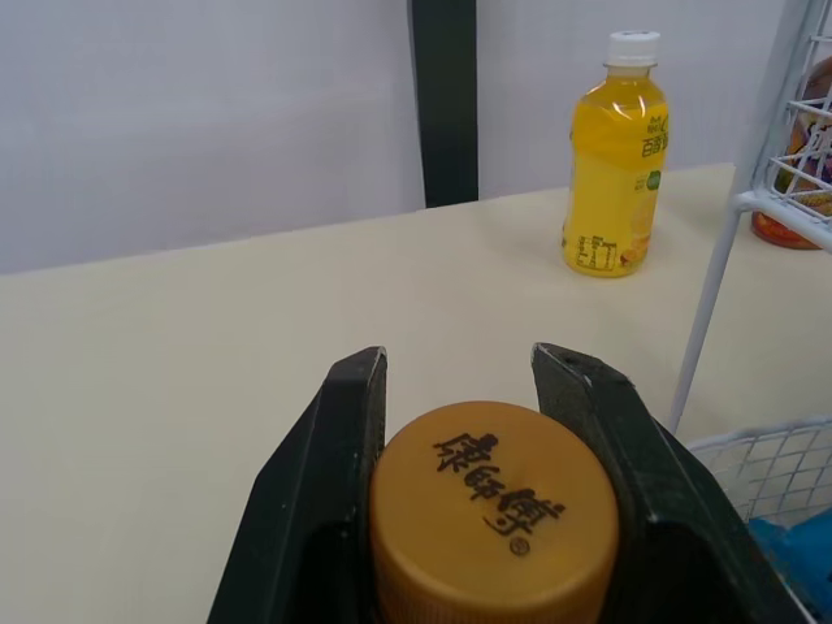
- how wide would u say the yellow bottle at [619, 124] is
Give it in cm.
- roughly 5.6 cm
- What's the straight distance from the yellow bottle at [619, 124] over to the cap at [495, 514] in cm?
- roughly 31.1 cm
- Which object, the cap at [495, 514] or the yellow bottle at [619, 124], has more distance to the camera?
- the yellow bottle
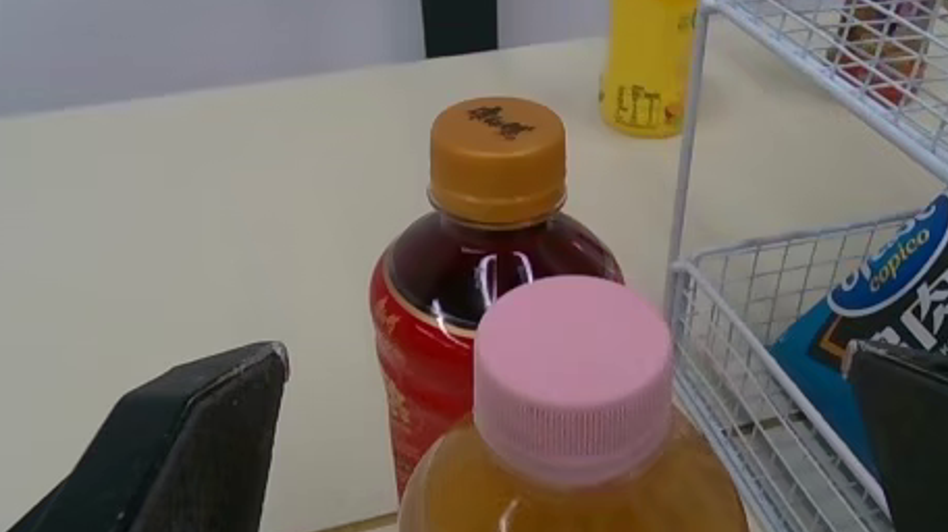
- how wide would u say the cap at [572, 352] is
Give it in cm.
- roughly 2.8 cm
- What's the straight distance from the cap at [572, 352] over to the red bottle at [493, 235] in cm?
- roughly 6.5 cm
- Which object, the cap at [572, 352] or the red bottle, has more distance to the camera?
- the red bottle
